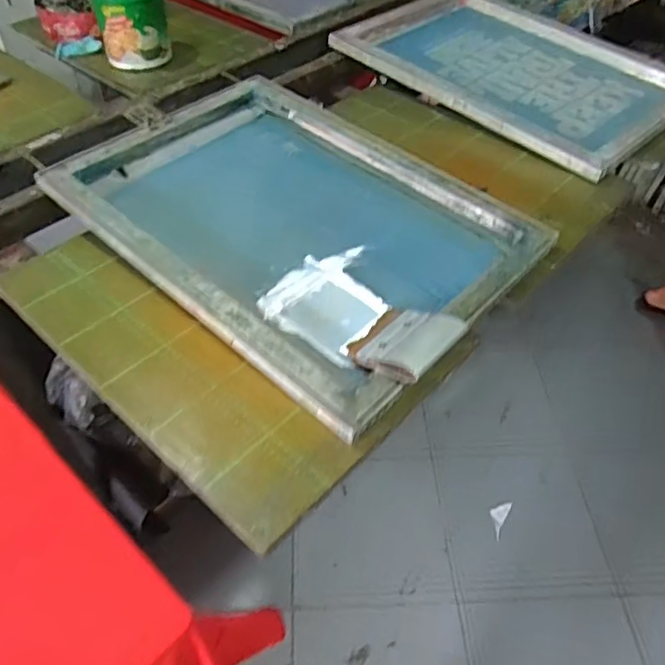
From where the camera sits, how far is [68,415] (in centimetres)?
119.6

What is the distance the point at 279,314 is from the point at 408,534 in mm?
1009

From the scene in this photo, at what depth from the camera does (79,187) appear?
3.020 feet

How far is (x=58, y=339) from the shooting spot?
32.59 inches

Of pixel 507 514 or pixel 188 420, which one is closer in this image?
pixel 188 420

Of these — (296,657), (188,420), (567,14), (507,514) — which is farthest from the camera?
(567,14)

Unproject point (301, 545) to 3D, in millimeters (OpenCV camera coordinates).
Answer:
(-82, 560, 1547)

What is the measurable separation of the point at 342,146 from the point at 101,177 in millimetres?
409

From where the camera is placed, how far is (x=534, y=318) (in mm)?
1952

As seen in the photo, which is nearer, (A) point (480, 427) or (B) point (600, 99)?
(B) point (600, 99)

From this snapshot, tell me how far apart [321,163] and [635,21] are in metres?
1.67

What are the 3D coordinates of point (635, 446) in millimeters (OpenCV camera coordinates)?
(887, 334, 1723)

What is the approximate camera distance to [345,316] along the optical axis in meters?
0.81

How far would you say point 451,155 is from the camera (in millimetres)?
1103

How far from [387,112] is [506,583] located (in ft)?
3.77

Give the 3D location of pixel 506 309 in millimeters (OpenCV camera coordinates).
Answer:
(576, -75, 1950)

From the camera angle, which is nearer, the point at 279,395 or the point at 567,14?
the point at 279,395

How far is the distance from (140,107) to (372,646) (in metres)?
1.28

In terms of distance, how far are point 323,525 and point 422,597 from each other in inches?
12.18

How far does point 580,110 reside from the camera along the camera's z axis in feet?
3.89

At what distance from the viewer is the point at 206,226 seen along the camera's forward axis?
87.6 cm

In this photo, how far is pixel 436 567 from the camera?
151.3 centimetres

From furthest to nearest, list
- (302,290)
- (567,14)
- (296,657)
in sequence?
1. (567,14)
2. (296,657)
3. (302,290)
